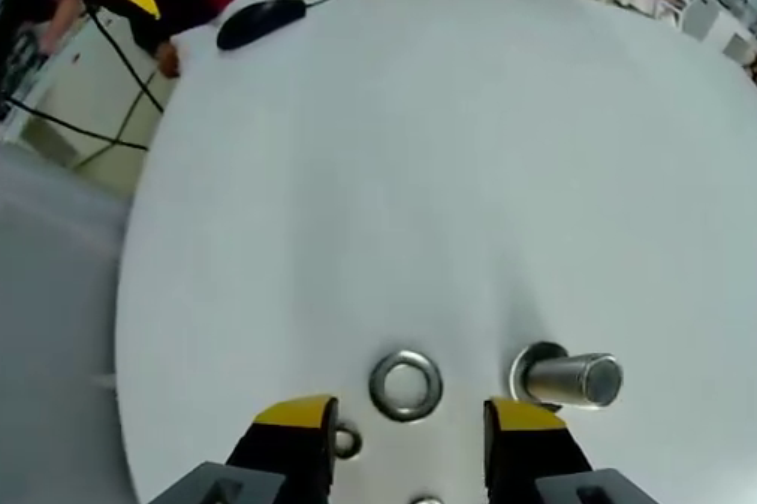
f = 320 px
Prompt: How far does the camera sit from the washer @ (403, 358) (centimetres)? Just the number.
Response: 15.0

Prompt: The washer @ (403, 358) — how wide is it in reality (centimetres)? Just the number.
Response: 3.5

